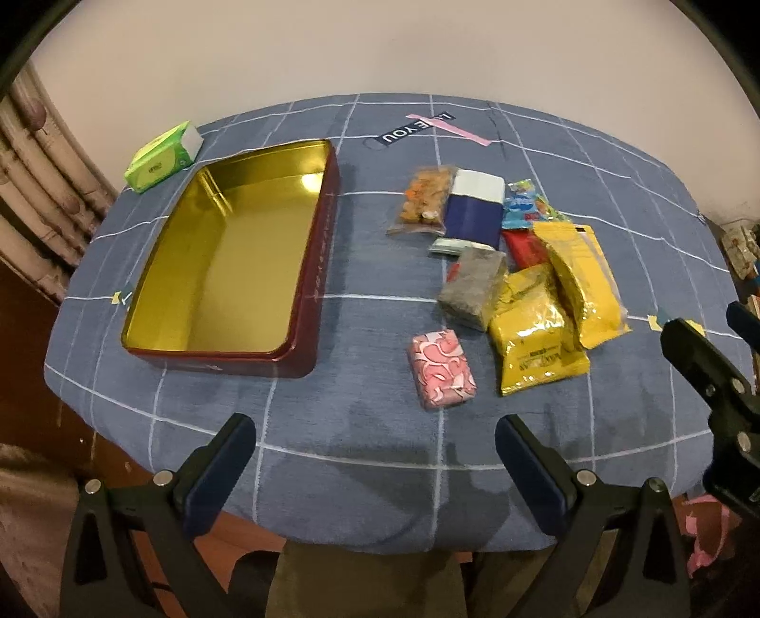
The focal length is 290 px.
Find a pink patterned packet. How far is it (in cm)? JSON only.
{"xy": [444, 381], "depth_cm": 17.8}
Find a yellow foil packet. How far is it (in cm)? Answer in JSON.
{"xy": [531, 331], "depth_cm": 18.5}
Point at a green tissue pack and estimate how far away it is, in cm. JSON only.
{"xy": [172, 151], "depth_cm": 32.5}
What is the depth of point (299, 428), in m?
0.193
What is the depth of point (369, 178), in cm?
29.2
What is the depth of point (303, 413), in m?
0.198
